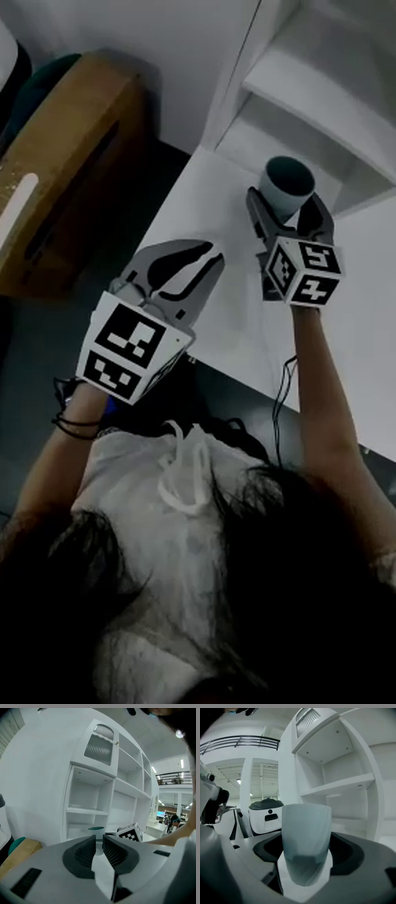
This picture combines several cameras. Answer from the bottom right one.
In camera coordinates, the machine near (268, 815) has a depth of 69.0 cm.
In camera coordinates, point (317, 755) has a depth of 26.6 cm.
In camera coordinates, the shelf near (346, 784) has a depth of 10.6 cm.
In camera coordinates, the cup near (306, 834) has a depth of 5.8 cm.
In camera coordinates, point (287, 766) has a depth of 88.1 cm.
In camera coordinates, point (305, 783) has a depth of 27.7 cm.
